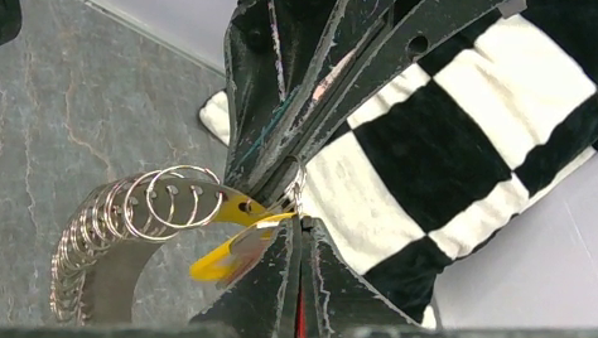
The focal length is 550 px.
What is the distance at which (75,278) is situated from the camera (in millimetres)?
197

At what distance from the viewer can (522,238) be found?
828 mm

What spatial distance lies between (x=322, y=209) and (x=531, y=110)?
0.926 ft

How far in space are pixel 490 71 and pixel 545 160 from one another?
147mm

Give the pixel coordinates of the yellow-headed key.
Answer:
(227, 245)

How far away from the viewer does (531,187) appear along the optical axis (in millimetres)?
708

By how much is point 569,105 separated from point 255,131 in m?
0.588

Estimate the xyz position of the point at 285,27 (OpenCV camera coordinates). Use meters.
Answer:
(-0.005, -0.052, 0.198)

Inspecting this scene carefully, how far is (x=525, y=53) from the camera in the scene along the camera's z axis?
2.082ft

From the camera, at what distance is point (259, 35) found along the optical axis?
8.10 inches

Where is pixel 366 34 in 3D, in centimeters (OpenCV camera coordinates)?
(2.2, -4.4, 17.7)

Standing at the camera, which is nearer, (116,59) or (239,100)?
(239,100)

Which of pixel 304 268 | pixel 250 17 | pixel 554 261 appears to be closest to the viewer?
pixel 304 268

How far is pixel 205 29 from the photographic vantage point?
31.75 inches

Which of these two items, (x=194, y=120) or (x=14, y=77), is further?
(x=194, y=120)

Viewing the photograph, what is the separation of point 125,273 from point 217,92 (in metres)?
0.559

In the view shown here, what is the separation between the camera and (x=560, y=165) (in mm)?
717

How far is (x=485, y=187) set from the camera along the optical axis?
66.4cm
